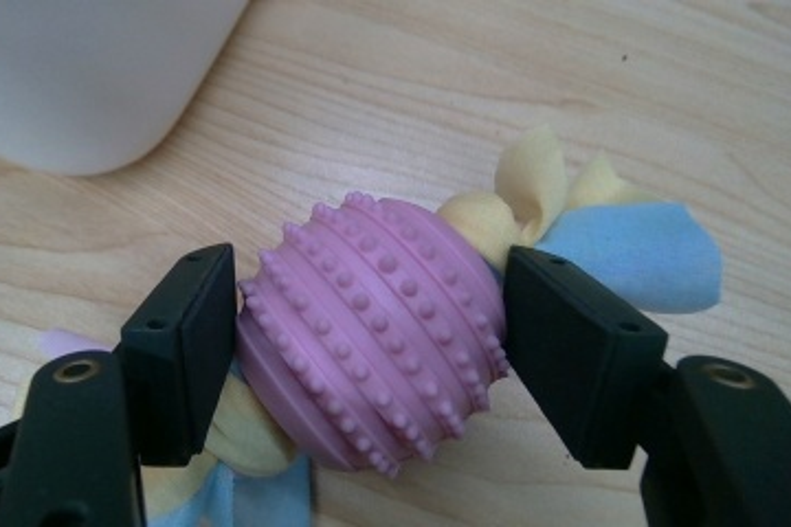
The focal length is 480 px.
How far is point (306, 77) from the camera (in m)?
0.161
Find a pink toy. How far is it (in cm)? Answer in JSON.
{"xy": [372, 323], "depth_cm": 8.1}
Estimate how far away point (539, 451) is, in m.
0.128
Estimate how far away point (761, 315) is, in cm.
13.7
